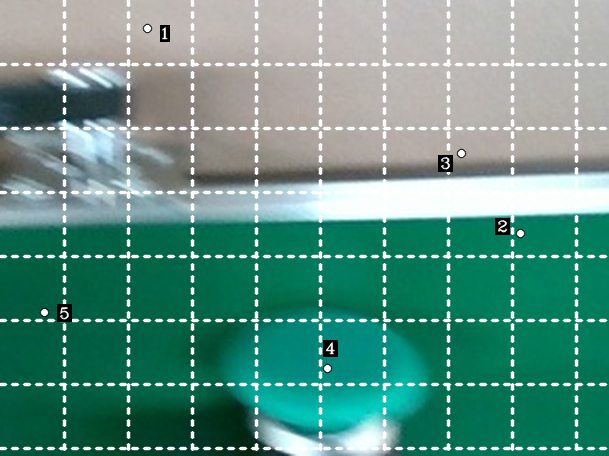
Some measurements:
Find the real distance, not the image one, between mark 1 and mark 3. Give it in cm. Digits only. 10.1
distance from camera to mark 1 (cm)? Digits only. 22.7
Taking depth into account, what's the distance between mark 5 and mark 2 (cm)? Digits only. 10.8
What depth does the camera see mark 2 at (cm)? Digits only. 18.8
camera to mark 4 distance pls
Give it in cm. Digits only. 18.3
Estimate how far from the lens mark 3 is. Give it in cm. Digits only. 25.4
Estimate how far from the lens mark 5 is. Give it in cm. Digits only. 17.9
